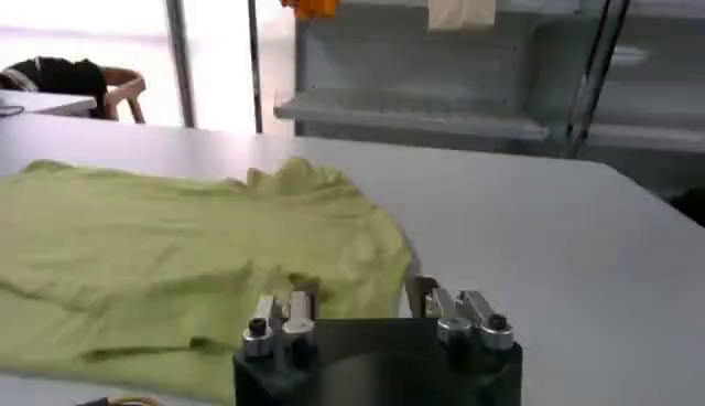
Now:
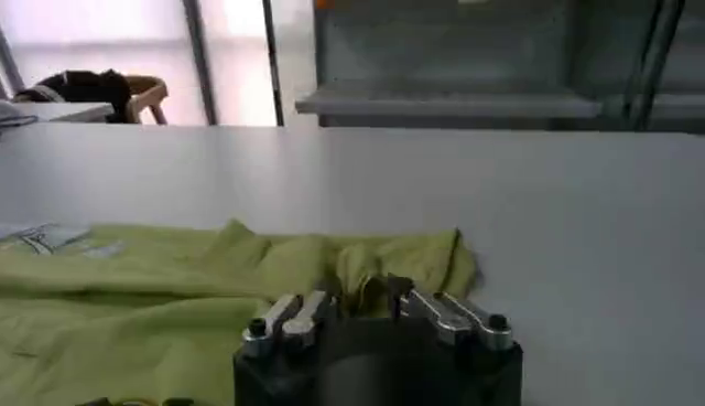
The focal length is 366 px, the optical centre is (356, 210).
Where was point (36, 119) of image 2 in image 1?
[22, 110]
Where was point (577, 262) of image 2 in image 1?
[484, 256]
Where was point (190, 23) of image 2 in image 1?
[172, 23]
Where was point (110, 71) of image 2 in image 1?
[86, 61]
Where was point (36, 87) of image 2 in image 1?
[6, 72]
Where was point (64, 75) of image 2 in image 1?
[36, 61]
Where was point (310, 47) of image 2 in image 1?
[290, 55]
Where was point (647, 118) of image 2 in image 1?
[583, 142]
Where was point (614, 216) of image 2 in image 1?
[521, 225]
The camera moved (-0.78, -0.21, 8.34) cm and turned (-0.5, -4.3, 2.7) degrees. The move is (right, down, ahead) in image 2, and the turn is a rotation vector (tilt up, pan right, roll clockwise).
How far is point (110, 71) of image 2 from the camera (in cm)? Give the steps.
Match in image 1: (86, 61)
Lens distortion: small
With the camera's turn undone = (86, 61) rotated by (0.5, 4.3, -2.7) degrees = (119, 77)
Disparity in x = 119 - 110 = 9 px, too small to triangulate
Estimated depth: about 175.4 cm
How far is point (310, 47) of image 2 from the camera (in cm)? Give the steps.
Match in image 1: (290, 55)
Lens distortion: small
With the camera's turn undone = (290, 55) rotated by (0.5, 4.3, -2.7) degrees = (311, 56)
Disparity in y = 56 - 47 = 9 px, too small to triangulate
Estimated depth: about 161.7 cm
